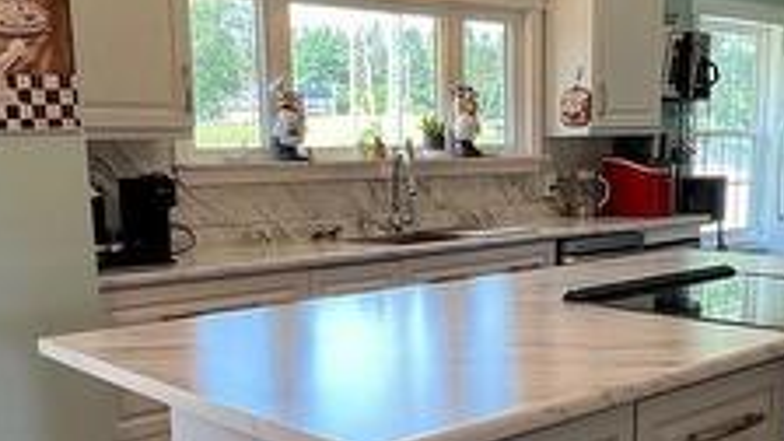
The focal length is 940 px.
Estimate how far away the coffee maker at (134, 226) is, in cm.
323.4
